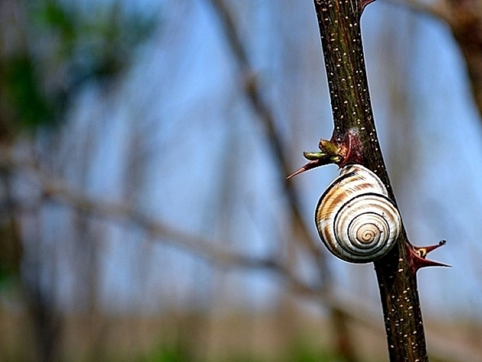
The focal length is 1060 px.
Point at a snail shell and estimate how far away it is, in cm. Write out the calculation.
Pixel: (357, 216)
Endpoints: (348, 166), (365, 262)
Size in the image = sqrt((365 - 348)**2 + (262 - 166)**2) = 97 px
Actual size ~ 2.2 cm
Distance = focal length * actual size / size in the image = 1060 * 2.2 / 97 = 24.0 cm
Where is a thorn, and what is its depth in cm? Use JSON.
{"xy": [421, 255], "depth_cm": 23.5}
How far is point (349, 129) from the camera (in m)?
0.222
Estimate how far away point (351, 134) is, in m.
0.222
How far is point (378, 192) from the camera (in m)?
0.225
